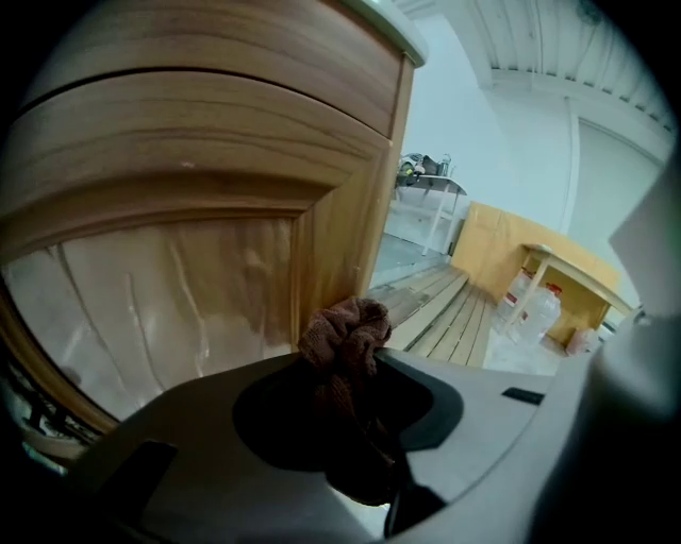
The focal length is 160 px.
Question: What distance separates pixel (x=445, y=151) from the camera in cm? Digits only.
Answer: 162.6

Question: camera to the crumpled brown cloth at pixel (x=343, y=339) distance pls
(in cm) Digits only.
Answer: 10.0

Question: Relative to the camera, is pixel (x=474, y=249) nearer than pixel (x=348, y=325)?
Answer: No.

